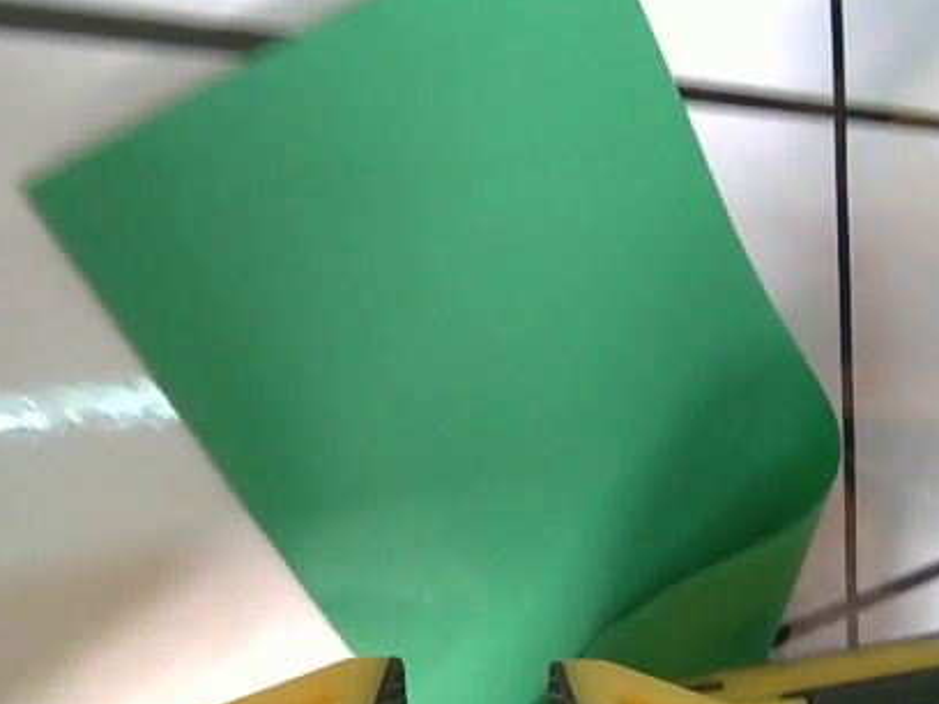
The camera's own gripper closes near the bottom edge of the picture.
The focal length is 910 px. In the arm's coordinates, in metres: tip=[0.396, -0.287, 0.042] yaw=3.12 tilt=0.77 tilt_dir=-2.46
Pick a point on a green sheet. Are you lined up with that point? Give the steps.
Green sheet: pixel (426, 265)
Where the gripper would land, going straight down: (335, 630)
Error right in the image ≈ 0.013 m
Error up in the image ≈ 0.048 m
Image right, in the arm's axes = (cos(yaw), sin(yaw)) = (cos(3.12), sin(3.12)) = (-1.000, 0.022)
Image up, in the arm's axes = (-sin(yaw), cos(yaw)) = (-0.022, -1.000)
Move = error right × image right + error up × image up = 0.013 × (-1.000, 0.022) + 0.048 × (-0.022, -1.000) = (-0.014, -0.048) m
Goal = tip + move = (0.396, -0.287) + (-0.014, -0.048) = (0.382, -0.335) m
Length of the move = √((-0.014)² + (-0.048)²) = 0.050 m
Lined up (within 0.02 m)? 0.050 ≥ 0.02, so no
